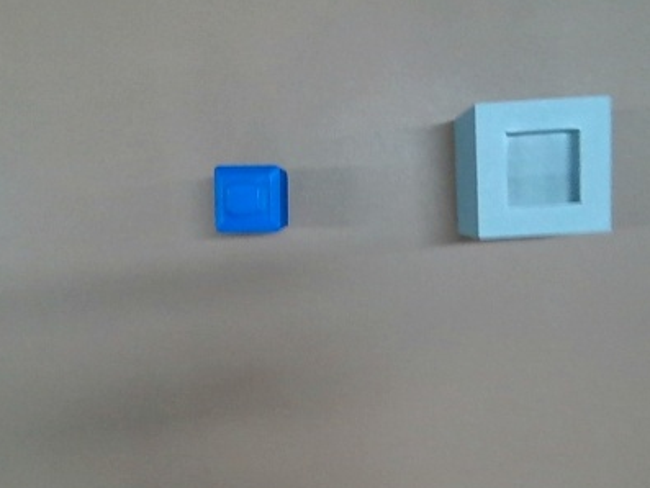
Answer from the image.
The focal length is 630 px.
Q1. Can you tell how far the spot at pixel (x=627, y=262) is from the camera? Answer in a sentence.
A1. From the lens, the spot at pixel (x=627, y=262) is about 19.8 in away.

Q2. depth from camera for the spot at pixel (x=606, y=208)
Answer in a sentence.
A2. From the lens, the spot at pixel (x=606, y=208) is about 16.7 in away.

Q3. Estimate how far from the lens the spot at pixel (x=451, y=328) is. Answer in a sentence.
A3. Along the camera's viewing axis, the spot at pixel (x=451, y=328) is 20.0 in out.

